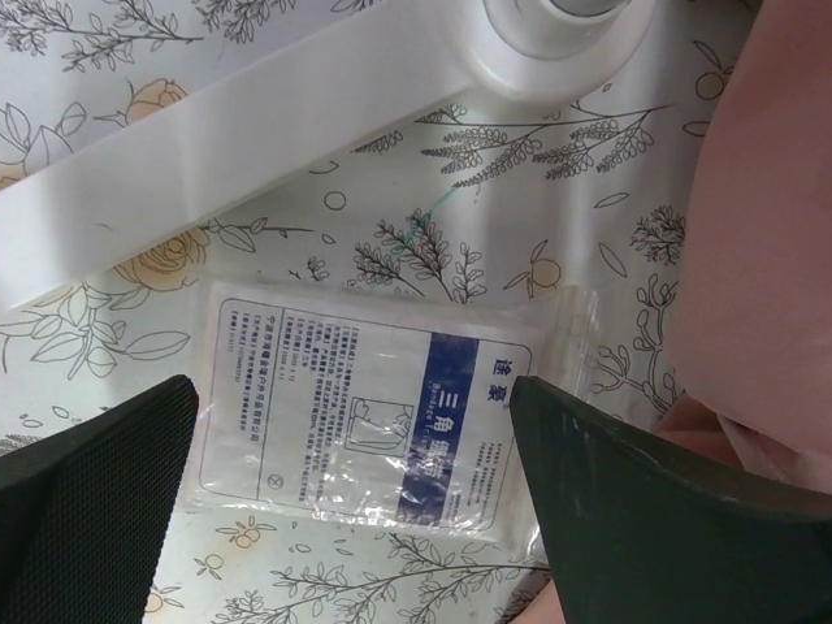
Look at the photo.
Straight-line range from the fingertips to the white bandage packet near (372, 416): 13 millimetres.
